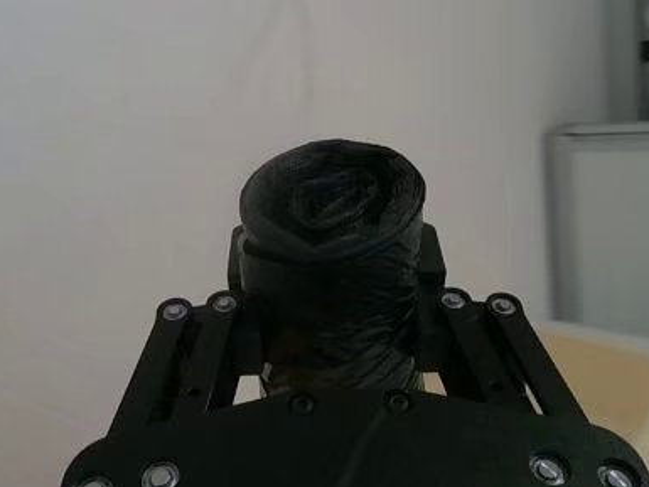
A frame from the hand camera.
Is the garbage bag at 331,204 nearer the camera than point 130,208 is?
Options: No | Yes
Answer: Yes
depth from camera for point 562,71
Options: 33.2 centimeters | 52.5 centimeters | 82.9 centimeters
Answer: 82.9 centimeters
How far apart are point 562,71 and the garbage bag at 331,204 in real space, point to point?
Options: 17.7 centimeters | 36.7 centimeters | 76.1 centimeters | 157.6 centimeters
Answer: 76.1 centimeters
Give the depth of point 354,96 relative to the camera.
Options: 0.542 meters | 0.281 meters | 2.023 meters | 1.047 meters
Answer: 0.542 meters
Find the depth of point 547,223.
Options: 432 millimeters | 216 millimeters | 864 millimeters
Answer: 864 millimeters
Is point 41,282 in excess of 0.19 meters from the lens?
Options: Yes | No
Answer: Yes
